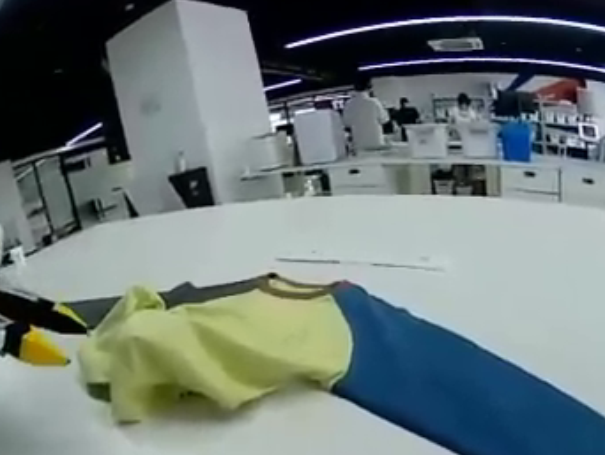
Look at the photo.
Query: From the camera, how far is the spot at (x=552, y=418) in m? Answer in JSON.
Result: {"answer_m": 0.21}
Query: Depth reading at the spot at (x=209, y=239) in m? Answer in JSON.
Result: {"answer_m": 0.93}
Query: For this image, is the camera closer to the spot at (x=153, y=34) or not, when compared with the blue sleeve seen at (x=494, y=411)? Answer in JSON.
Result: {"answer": false}
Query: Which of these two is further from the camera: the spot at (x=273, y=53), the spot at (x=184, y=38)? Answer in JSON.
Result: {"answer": "spot at (x=273, y=53)"}
